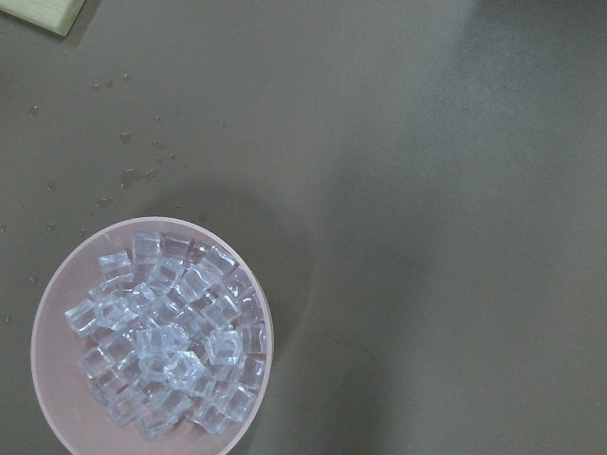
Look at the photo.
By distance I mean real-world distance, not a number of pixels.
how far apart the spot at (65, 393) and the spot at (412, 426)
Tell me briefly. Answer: approx 11.6 inches
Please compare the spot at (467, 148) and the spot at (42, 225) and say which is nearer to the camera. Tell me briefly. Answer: The spot at (467, 148) is closer to the camera.
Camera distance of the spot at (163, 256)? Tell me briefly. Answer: Maybe 14.9 inches.
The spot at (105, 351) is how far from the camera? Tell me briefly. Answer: Depth: 15.0 inches.
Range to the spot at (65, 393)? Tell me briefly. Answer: Depth: 14.3 inches.
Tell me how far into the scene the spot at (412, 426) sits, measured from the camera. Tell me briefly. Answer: Roughly 14.9 inches from the viewpoint.
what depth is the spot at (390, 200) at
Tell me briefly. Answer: The depth is 16.1 inches.
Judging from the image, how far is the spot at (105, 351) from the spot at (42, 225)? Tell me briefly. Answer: Roughly 7.2 inches in a straight line.
